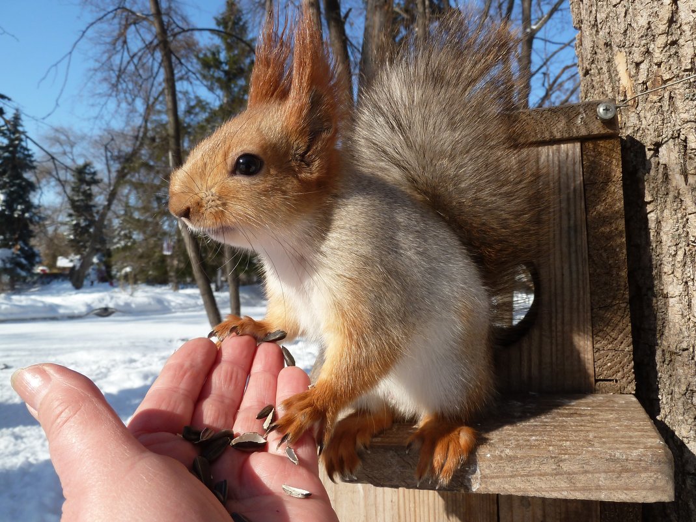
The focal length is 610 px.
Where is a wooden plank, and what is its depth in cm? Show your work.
Location: (547, 453)
Endpoints: (364, 459), (667, 450)
Size in pixels = √((667 - 364)² + (459 - 450)²) = 303 px
True size ≈ 16.0 cm
Distance = focal length · true size / size in pixels = 610 · 16.0 / 303 = 32.2 cm
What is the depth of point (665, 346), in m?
0.408
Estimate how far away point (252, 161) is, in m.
0.381
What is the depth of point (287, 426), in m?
0.334
